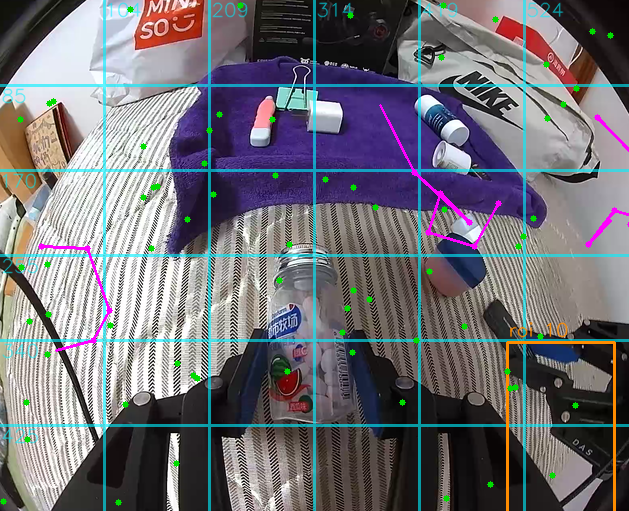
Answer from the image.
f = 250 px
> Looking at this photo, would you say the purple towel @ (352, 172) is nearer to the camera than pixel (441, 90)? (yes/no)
Yes
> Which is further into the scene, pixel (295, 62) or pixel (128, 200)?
Pixel (295, 62)
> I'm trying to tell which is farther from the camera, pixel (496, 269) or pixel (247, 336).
Pixel (496, 269)
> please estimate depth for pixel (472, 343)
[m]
0.136 meters
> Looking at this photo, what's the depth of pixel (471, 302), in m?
0.152 meters
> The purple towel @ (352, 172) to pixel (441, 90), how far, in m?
0.304 meters
